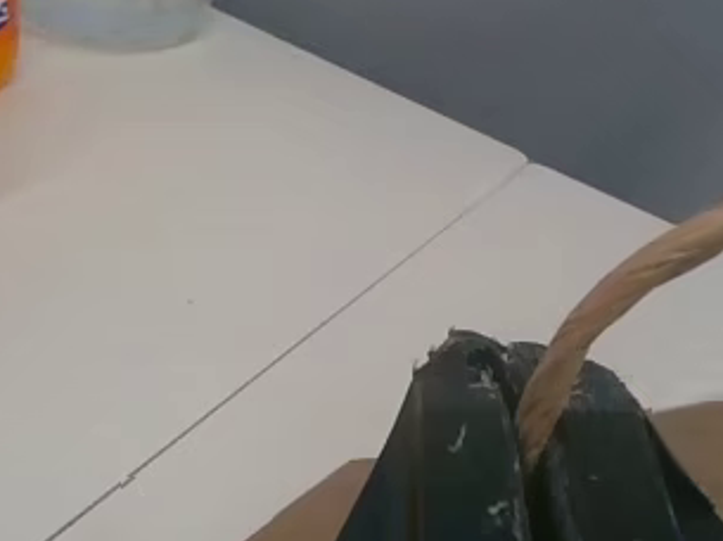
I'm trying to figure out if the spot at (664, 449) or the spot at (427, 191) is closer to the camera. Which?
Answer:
the spot at (664, 449)
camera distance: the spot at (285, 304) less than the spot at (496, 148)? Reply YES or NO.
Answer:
YES
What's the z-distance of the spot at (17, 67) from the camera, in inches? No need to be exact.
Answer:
around 23 inches
